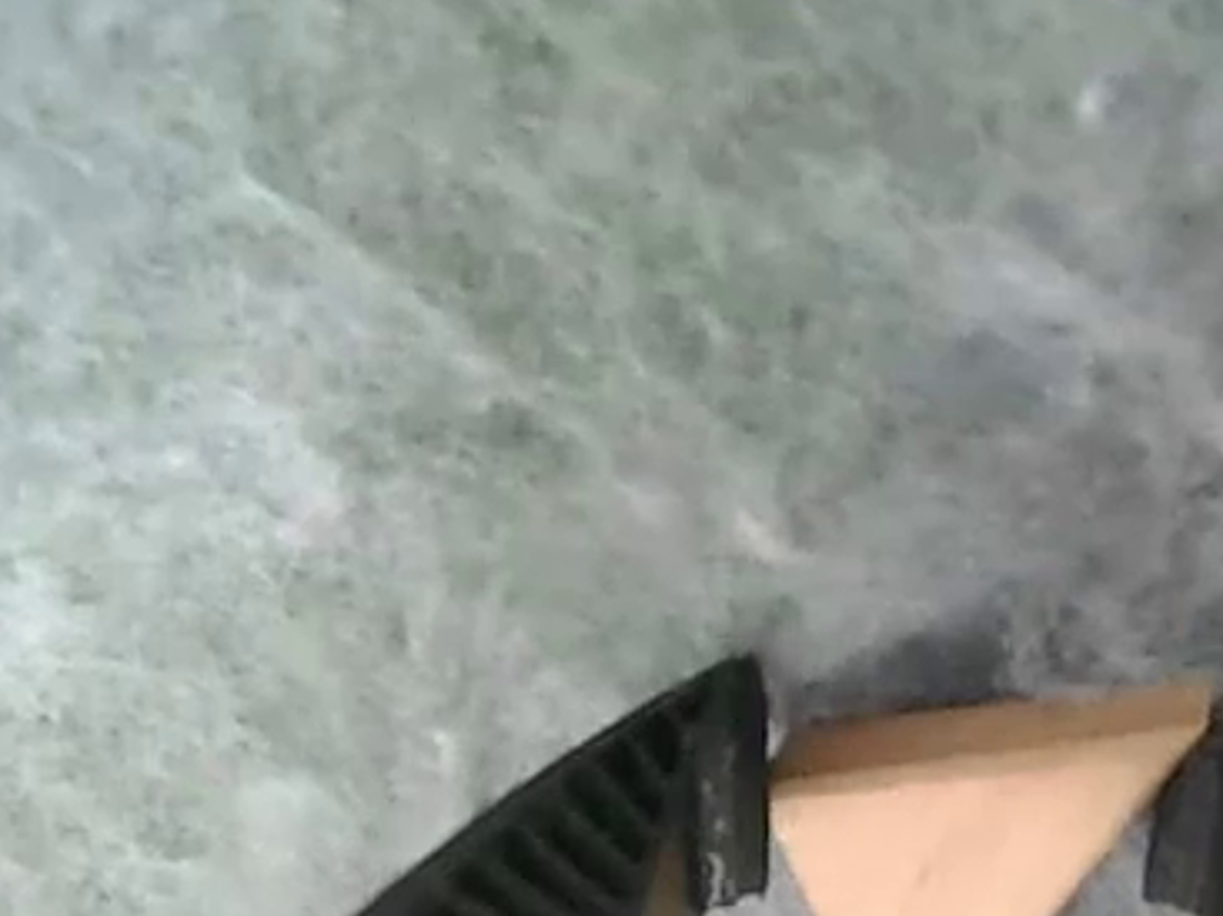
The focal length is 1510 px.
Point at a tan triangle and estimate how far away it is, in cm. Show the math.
Position in the image: (957, 867)
Edges: (851, 722), (1066, 902)
Apparent size = √((1066 - 851)² + (902 - 722)²) = 280 px
True size ≈ 2.2 cm
Depth = focal length × true size / apparent size = 1510 × 2.2 / 280 = 11.9 cm
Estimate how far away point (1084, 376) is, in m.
0.11
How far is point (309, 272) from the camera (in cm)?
11.6
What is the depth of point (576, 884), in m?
0.10
